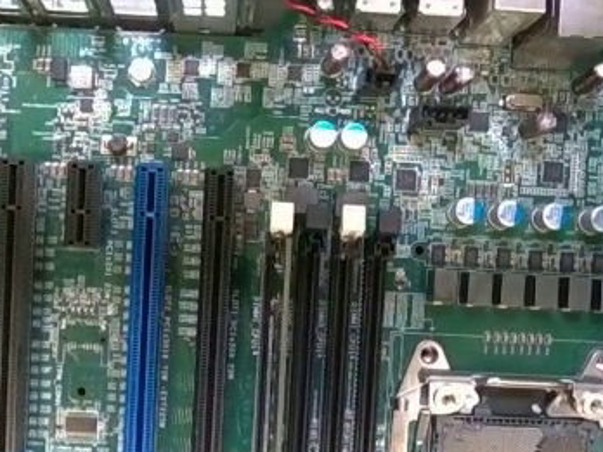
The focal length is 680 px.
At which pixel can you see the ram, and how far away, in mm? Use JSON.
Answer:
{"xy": [338, 387], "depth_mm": 209}

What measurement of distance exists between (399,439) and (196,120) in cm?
11.7

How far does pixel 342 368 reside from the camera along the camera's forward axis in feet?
0.69

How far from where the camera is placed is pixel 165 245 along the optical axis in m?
0.20

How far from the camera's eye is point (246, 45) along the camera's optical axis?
21.6 cm

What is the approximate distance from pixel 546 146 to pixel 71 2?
15.0 centimetres

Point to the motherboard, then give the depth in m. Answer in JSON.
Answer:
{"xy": [188, 111], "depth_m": 0.212}

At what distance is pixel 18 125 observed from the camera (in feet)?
0.67

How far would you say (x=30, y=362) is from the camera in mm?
200

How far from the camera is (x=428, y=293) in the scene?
21.6 centimetres

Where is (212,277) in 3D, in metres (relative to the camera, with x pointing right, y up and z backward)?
(-0.027, -0.016, -0.205)

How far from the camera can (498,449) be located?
0.702 ft

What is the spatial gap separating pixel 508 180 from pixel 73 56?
0.14 meters

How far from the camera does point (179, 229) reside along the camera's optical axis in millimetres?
209

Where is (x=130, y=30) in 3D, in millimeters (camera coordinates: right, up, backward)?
(-53, 60, -213)

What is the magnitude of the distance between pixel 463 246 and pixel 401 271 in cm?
2.1
